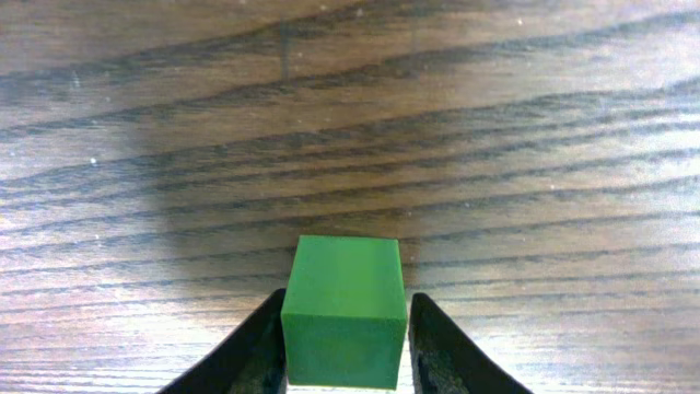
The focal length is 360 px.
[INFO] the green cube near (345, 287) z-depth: 8cm
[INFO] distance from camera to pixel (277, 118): 8cm
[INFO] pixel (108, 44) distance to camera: 7cm
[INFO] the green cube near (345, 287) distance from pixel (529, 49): 6cm
